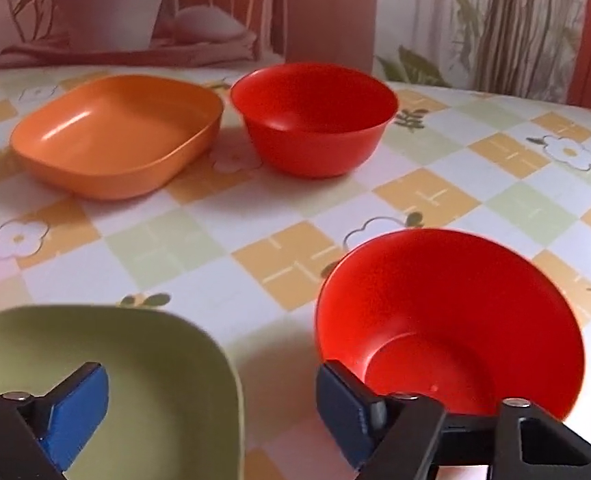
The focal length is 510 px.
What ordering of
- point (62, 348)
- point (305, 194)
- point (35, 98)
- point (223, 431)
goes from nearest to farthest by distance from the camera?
point (223, 431), point (62, 348), point (305, 194), point (35, 98)

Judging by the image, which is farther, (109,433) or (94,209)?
(94,209)

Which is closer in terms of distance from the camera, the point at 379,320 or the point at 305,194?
the point at 379,320

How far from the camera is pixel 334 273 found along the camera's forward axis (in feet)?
0.717

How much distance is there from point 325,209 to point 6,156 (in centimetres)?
26.5

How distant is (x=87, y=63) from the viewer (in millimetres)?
603

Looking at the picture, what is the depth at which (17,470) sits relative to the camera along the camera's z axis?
60 millimetres

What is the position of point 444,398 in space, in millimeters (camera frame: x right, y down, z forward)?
(72, 74, 227)

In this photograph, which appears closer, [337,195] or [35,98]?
[337,195]

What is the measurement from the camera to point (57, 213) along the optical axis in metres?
0.318

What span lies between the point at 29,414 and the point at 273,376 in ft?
0.527

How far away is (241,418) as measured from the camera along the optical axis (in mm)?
185

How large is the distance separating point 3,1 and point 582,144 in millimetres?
687

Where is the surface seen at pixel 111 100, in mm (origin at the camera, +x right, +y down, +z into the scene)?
(-156, -122, 410)

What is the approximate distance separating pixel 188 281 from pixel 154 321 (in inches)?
2.41

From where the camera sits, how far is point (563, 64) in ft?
1.970

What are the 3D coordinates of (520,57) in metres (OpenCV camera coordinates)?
(0.308, -0.239, 0.606)

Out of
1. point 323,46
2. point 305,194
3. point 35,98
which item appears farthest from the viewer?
point 323,46

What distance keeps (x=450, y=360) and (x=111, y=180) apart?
21.9 centimetres

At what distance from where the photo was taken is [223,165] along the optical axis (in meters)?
0.368

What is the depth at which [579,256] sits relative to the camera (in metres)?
0.309

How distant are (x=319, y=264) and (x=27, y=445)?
0.234 m

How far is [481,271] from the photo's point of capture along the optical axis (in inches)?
9.37
